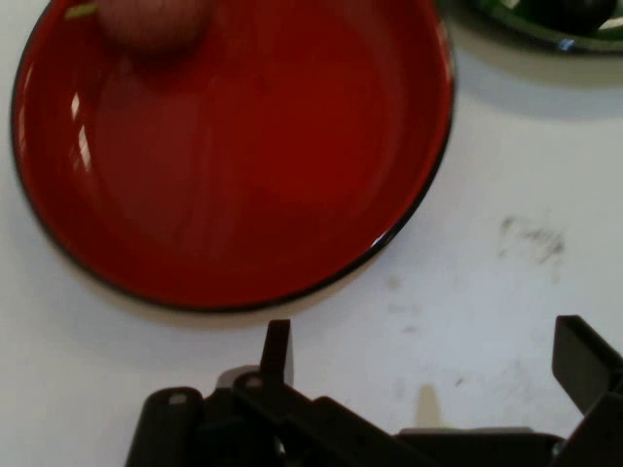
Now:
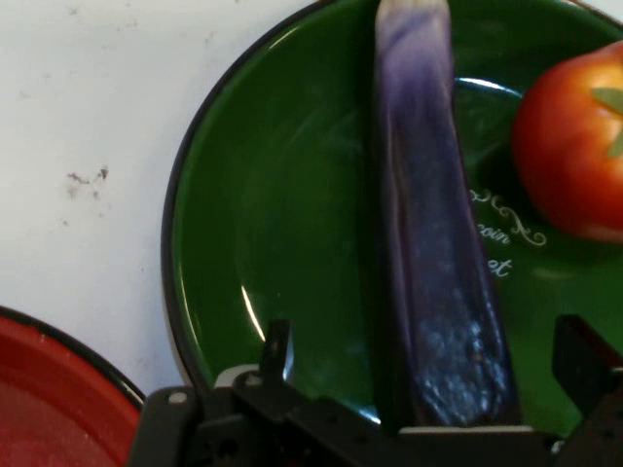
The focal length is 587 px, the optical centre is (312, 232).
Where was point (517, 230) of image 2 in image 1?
out of view
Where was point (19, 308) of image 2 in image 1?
out of view
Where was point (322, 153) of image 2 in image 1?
out of view
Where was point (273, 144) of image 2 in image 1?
out of view
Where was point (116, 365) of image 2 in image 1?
out of view
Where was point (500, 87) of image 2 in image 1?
out of view
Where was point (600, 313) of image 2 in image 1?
out of view
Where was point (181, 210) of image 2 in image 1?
out of view
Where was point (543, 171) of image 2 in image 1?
out of view
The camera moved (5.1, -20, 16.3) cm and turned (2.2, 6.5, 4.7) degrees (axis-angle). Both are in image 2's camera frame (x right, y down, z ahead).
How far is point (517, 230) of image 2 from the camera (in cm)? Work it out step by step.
Match in image 1: out of view, so can't triangulate
Depth ≈ 24.8 cm
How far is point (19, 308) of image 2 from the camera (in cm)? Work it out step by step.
Match in image 1: out of view, so can't triangulate
Depth ≈ 23.5 cm
